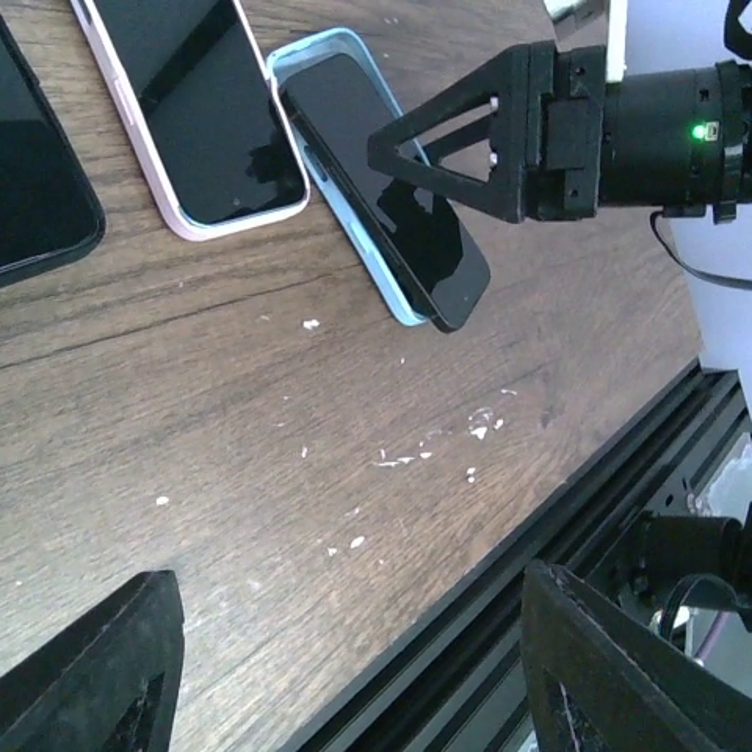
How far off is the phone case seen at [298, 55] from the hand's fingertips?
Approx. 0.288 meters
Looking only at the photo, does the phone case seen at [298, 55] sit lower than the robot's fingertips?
No
